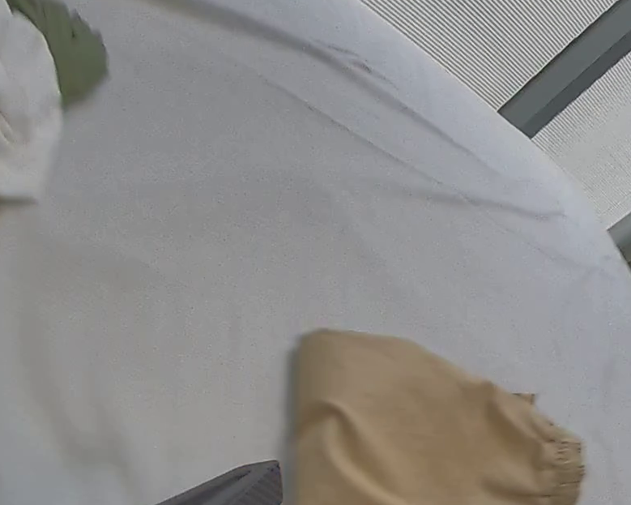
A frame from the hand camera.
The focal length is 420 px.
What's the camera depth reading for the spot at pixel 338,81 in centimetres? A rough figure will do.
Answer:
55cm.
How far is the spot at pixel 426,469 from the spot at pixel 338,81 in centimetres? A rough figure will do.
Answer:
49cm.
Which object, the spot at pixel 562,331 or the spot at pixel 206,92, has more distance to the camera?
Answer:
The spot at pixel 562,331.
